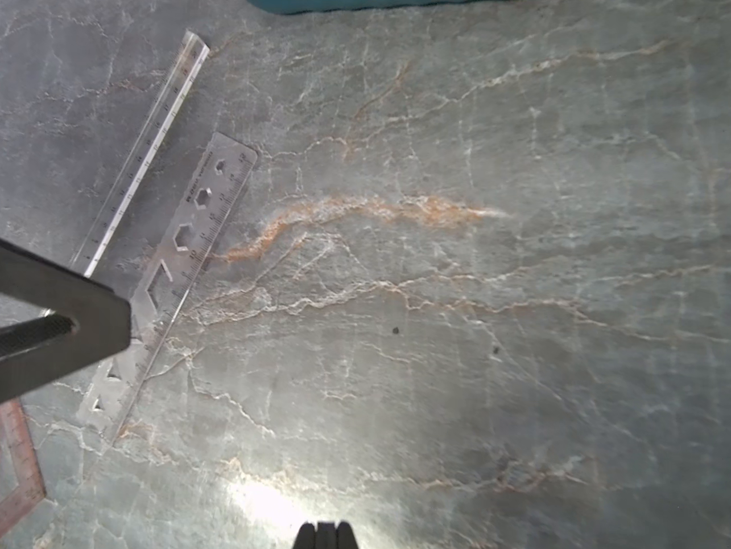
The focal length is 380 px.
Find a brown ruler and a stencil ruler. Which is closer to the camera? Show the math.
Brown ruler: pixel (8, 440), depth ~ 22.5 cm
Stencil ruler: pixel (228, 160), depth ~ 18.9 cm
Depths: 18.9 < 22.5
Closer to the camera: stencil ruler
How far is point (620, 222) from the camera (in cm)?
12.6
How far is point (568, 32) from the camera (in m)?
0.14
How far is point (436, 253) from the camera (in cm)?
14.7
